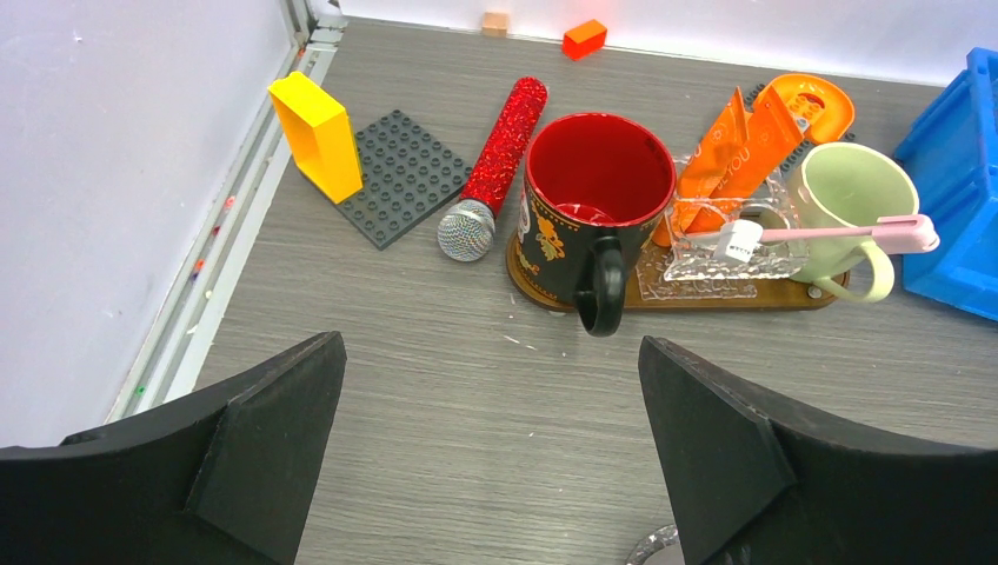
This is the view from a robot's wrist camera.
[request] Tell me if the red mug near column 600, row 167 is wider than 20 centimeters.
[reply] No
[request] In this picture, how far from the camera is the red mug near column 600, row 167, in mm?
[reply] Roughly 410 millimeters.
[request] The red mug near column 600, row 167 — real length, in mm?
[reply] Roughly 146 millimeters at its longest.
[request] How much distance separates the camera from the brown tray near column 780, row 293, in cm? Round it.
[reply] I'd say 43 centimeters.
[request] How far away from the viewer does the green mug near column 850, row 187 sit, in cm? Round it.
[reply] It's about 42 centimeters away.
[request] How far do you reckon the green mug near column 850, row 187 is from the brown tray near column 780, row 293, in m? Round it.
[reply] approx 0.10 meters
